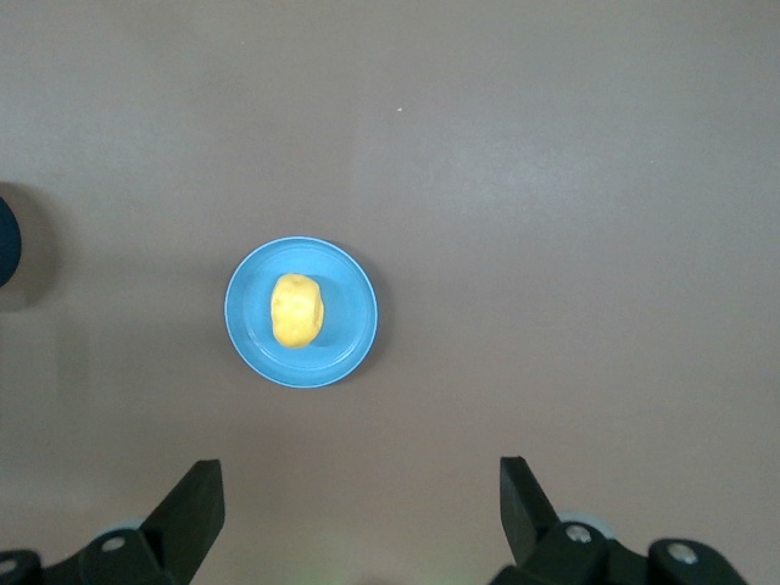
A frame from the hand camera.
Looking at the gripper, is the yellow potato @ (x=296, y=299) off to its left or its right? Looks like left.
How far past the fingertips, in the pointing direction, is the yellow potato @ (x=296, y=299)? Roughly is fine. 16 in or so.
